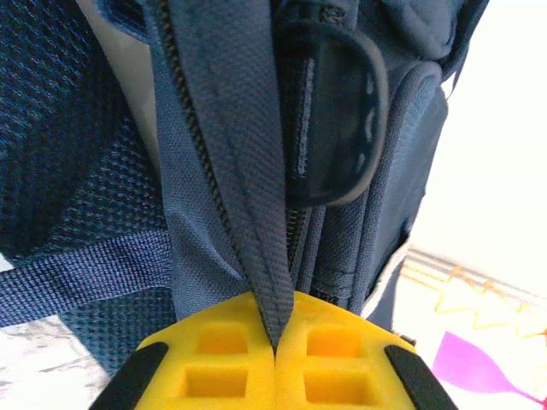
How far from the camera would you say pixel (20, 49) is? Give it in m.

around 0.097 metres

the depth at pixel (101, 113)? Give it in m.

around 0.116 metres

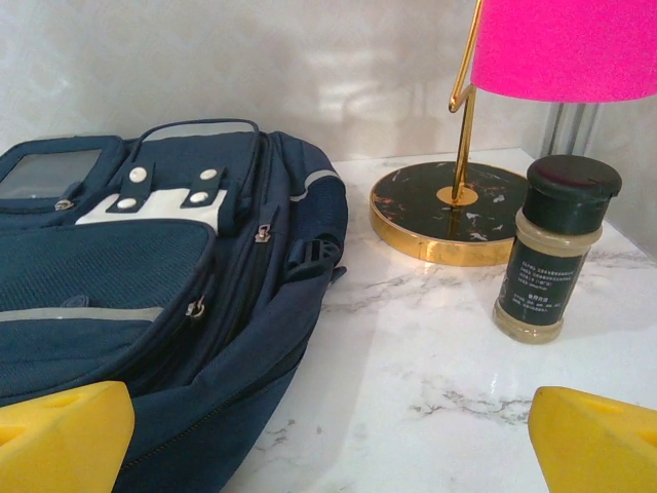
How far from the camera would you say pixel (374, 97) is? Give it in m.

around 0.450 metres

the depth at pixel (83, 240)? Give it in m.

around 0.253 metres

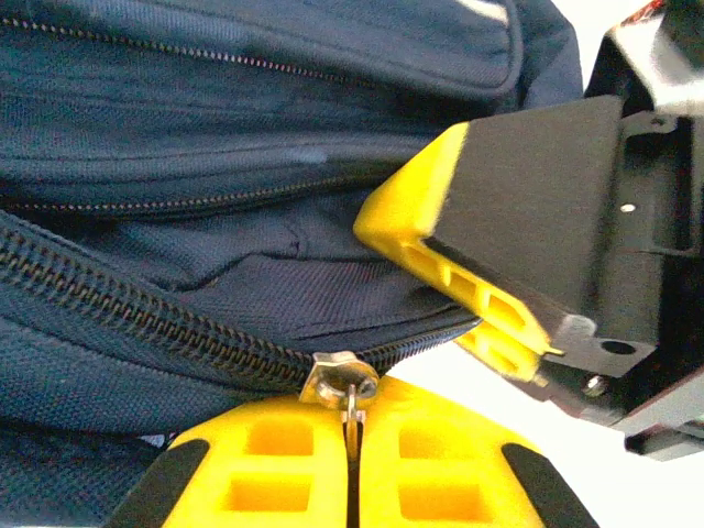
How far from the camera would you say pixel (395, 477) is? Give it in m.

around 0.057 metres

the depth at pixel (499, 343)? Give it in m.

around 0.112 metres

